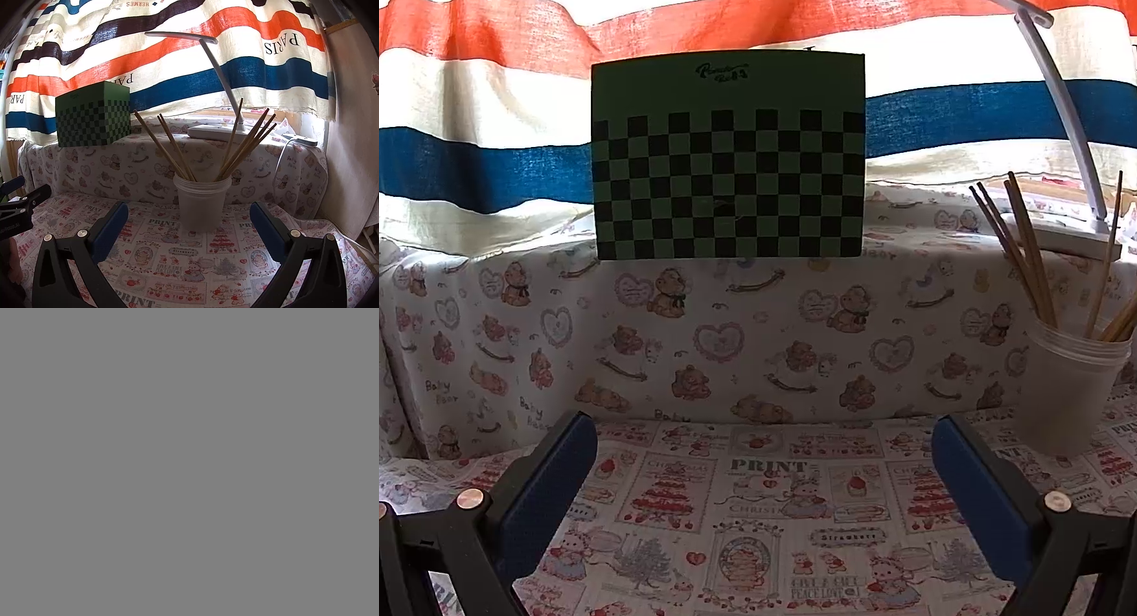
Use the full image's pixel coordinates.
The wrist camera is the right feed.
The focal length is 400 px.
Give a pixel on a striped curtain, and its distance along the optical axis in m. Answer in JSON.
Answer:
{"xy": [504, 28], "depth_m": 0.217}

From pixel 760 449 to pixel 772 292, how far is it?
0.12 metres

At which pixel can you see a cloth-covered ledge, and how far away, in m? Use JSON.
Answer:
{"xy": [699, 320], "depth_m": 0.284}

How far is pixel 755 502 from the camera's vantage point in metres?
0.23

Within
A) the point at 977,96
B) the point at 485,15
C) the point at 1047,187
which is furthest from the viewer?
the point at 1047,187

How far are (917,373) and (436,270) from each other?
1.406 ft

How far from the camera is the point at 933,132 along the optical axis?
0.35 metres

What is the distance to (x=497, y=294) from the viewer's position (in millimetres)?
280

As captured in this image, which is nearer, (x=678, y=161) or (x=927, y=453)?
(x=678, y=161)

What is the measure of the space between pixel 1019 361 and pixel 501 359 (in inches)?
18.13

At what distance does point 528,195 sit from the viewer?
292mm

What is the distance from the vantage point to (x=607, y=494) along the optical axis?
0.761 feet

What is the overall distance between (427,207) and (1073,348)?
511mm

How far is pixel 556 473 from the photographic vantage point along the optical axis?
76 mm

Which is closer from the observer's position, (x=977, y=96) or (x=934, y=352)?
(x=934, y=352)

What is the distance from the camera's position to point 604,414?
1.025ft

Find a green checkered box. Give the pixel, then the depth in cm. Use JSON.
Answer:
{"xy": [728, 158], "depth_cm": 22.6}

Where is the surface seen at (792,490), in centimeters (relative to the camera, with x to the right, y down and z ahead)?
(2.3, 12.0, 24.3)

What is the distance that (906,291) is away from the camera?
0.28 meters

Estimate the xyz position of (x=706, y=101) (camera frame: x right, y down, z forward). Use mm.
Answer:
(-31, -122, 213)
